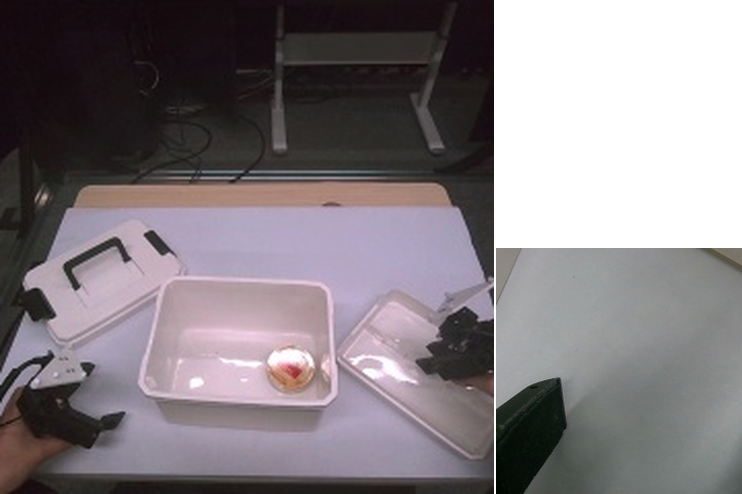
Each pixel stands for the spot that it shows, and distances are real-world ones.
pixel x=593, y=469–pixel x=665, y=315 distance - 0.086 meters
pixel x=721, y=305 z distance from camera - 0.121 meters
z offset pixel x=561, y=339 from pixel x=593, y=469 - 0.029 meters
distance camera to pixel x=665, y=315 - 0.123 meters
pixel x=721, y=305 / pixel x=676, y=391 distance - 0.059 meters
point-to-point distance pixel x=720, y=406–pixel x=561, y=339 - 0.088 meters
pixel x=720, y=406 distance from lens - 0.098 meters
